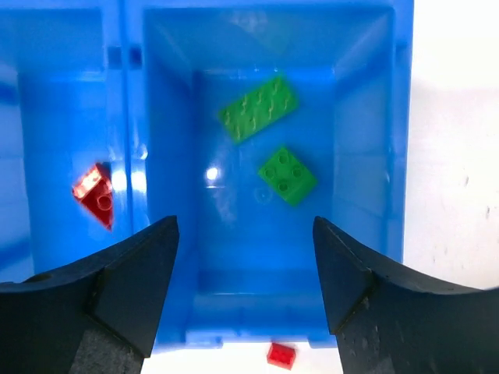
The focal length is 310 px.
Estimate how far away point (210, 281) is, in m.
0.282
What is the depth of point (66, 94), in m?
0.263
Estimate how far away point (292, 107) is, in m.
0.259
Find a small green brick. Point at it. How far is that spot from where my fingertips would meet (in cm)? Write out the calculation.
Where the fingertips would meet: pixel (244, 224), depth ≈ 14.9 cm
Small green brick: pixel (283, 171), depth ≈ 25.5 cm
Ahead = object depth - fingertip depth = 25.5 - 14.9 = 10.6 cm
Right of the fingertips ≈ 2.8 cm
Down from the fingertips ≈ -3.0 cm
Total distance = sqrt(ahead^2 + right^2 + down^2) = sqrt(10.6^2 + 2.8^2 + (-3.0)^2) = 11.4 cm
